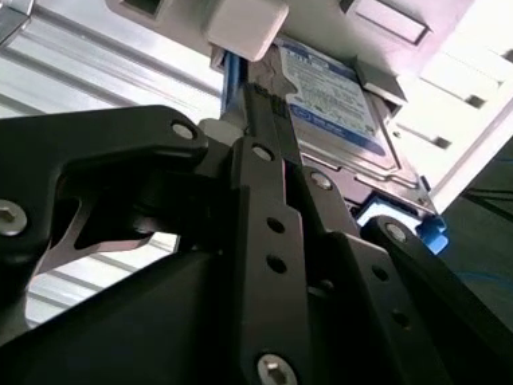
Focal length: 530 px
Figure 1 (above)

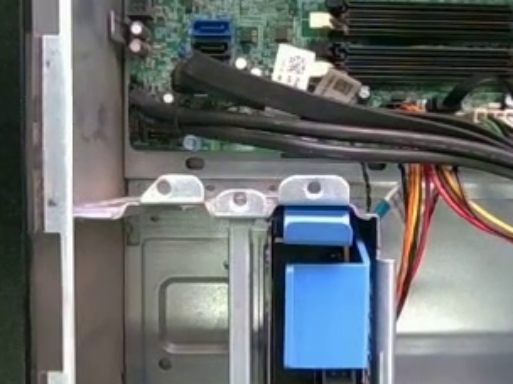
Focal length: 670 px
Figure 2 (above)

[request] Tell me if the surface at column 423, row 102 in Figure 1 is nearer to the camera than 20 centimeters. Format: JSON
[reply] {"estimate": false}
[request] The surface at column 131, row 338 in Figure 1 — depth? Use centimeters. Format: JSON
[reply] {"estimate_cm": 7.0}
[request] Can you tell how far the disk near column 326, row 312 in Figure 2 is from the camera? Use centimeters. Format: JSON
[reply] {"estimate_cm": 16.2}
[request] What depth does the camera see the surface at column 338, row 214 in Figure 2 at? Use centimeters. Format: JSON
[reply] {"estimate_cm": 16.1}
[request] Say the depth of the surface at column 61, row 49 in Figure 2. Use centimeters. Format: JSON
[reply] {"estimate_cm": 15.5}
